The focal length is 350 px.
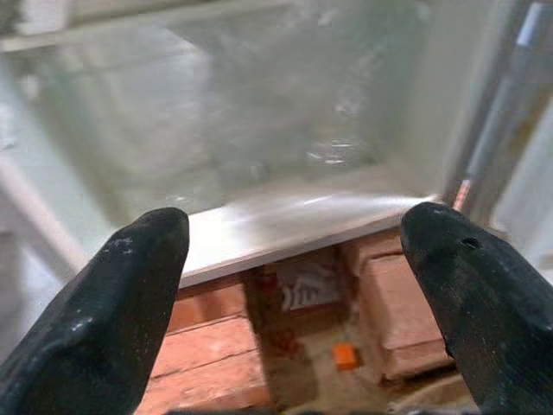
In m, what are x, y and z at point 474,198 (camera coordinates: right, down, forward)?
(0.227, -0.010, 0.404)

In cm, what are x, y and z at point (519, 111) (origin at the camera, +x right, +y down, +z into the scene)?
(22.3, -8.9, 32.3)

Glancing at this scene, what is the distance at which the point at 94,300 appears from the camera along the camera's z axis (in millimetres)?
59

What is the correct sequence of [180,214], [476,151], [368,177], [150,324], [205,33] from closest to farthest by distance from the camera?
[150,324] → [180,214] → [205,33] → [476,151] → [368,177]

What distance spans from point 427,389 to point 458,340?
45.0 centimetres

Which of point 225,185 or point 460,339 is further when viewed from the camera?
point 225,185

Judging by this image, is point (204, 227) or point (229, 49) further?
point (204, 227)

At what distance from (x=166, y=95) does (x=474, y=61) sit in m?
0.303

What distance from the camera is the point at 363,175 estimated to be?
18.52 inches

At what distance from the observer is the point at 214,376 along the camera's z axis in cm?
41.3

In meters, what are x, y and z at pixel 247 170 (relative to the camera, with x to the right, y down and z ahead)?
(-0.039, -0.045, 0.437)

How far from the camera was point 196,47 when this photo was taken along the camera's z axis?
1.040 ft

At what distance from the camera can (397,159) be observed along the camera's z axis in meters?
0.483

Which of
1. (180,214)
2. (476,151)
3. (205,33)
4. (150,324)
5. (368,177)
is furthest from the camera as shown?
(368,177)

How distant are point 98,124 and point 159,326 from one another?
322mm

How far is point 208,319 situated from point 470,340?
414mm

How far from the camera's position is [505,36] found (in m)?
0.305

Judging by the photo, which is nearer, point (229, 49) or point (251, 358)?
point (229, 49)

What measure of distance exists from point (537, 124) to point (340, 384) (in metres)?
0.412

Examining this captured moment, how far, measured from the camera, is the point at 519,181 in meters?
0.361

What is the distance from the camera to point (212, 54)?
0.326m

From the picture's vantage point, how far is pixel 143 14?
27.8 centimetres

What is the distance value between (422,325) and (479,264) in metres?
0.365
